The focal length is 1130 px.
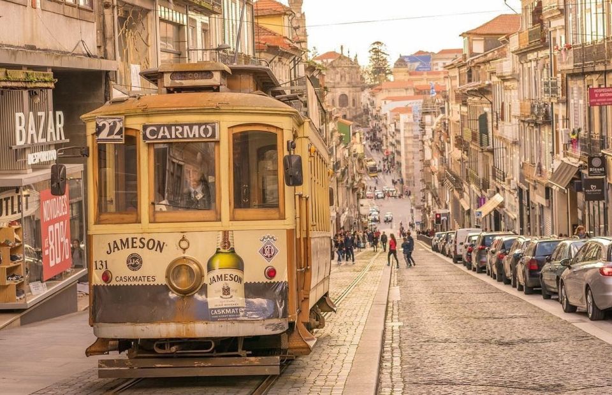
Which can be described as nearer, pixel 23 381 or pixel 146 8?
pixel 23 381

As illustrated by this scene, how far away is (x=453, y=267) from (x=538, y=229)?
14473 millimetres

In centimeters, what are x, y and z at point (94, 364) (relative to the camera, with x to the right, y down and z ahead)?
(-271, 215, 1455)

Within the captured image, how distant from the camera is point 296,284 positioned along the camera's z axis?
12.6 meters

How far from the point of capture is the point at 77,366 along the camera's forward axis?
567 inches

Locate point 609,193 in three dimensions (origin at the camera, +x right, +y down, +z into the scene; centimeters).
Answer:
(1193, -16, 4456)

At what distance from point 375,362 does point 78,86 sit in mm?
14076

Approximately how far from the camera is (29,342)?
680 inches

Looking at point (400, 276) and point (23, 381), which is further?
point (400, 276)

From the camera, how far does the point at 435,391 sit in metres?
12.0

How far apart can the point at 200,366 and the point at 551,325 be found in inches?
347

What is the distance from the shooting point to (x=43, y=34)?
72.7 feet

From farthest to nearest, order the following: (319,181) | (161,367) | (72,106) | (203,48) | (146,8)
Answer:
(203,48) → (146,8) → (72,106) → (319,181) → (161,367)

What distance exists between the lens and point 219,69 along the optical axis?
43.3 ft

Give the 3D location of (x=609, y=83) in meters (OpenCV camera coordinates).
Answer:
(12.03, -4.53, 44.94)

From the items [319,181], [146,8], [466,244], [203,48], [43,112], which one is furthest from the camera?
[466,244]

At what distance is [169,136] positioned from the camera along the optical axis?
12.3 metres

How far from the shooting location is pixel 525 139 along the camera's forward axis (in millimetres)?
66938

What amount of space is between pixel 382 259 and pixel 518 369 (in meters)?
50.7

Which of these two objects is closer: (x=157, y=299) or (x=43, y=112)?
(x=157, y=299)

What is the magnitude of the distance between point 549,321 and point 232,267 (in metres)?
9.41

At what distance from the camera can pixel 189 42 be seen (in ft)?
123

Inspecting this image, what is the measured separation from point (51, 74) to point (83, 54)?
4.08m
